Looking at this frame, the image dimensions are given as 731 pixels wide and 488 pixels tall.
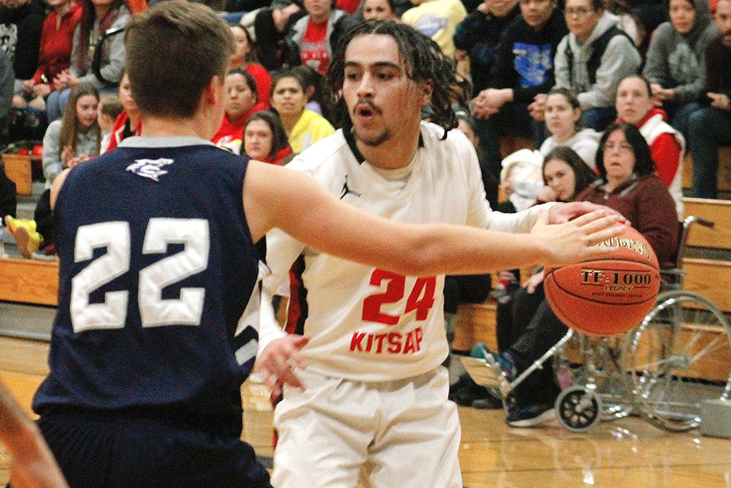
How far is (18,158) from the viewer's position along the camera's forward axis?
20.5 meters

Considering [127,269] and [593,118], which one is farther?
[593,118]

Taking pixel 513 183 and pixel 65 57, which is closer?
pixel 513 183

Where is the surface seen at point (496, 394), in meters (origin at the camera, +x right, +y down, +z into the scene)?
(0.76, 0.88, 12.20)

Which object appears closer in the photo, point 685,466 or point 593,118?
point 685,466

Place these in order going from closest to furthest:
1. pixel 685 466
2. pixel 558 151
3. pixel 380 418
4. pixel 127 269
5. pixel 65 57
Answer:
1. pixel 127 269
2. pixel 380 418
3. pixel 685 466
4. pixel 558 151
5. pixel 65 57

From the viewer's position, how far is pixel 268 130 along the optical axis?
14.0m

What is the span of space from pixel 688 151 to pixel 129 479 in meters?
11.8

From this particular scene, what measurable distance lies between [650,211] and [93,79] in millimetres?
8446

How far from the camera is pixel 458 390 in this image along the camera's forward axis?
13.3 meters

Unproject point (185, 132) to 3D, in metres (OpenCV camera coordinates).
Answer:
(-0.35, -0.22, 4.10)

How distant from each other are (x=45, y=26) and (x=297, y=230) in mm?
18221

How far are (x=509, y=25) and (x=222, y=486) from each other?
12.4 metres

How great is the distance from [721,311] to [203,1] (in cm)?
976

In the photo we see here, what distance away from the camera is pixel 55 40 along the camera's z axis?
21500mm

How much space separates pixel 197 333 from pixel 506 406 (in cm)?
861

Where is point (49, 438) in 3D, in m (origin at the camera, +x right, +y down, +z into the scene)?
(-0.58, 0.36, 3.82)

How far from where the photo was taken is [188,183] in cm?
394

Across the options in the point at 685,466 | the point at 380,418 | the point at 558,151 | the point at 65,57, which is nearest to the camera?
the point at 380,418

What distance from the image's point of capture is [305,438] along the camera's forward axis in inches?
224

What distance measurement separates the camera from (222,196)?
3949mm

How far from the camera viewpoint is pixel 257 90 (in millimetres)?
16891

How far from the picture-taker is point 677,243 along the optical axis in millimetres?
12336
